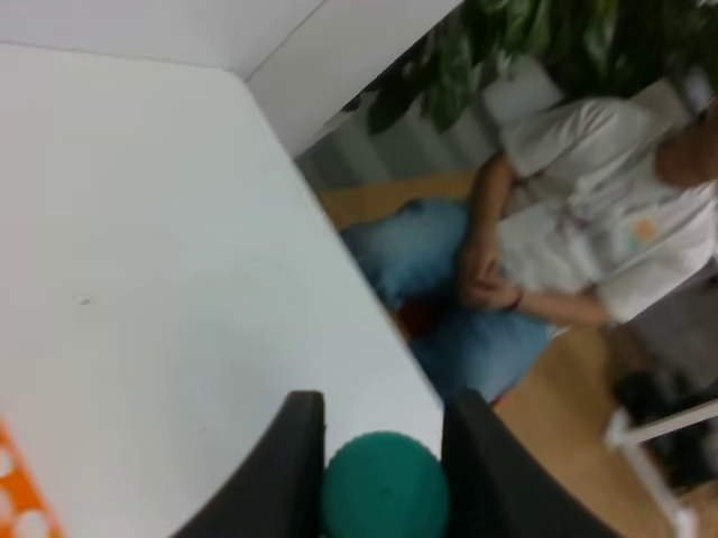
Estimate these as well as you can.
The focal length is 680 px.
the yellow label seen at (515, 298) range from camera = Not in frame
depth to the seated person seen at (560, 247) = 130.9cm
depth of pixel (297, 242) = 68.5cm
measured distance pixel (191, 318) to pixel (195, 160) = 17.3cm
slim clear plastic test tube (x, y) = Not found
